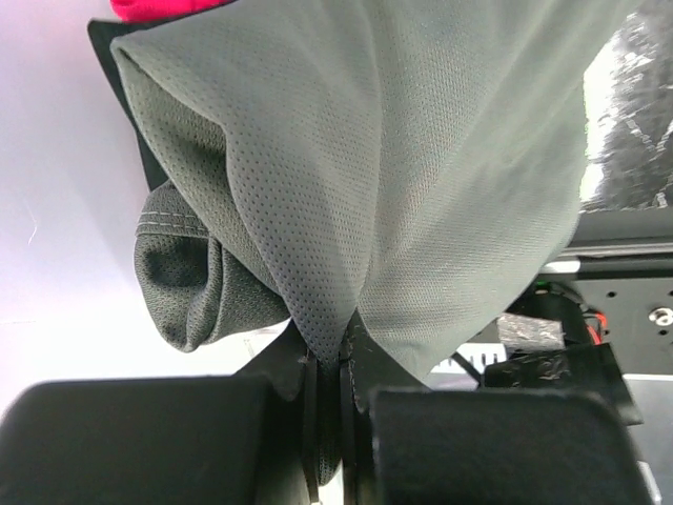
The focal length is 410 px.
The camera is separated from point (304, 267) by ten centimetres.
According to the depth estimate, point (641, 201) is twenty-eight centimetres from the camera.
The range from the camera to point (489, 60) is fifteen centimetres.
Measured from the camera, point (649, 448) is forty centimetres away.
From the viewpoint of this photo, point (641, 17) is twenty-three centimetres away.
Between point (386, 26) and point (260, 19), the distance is five centimetres.
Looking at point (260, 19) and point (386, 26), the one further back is point (386, 26).
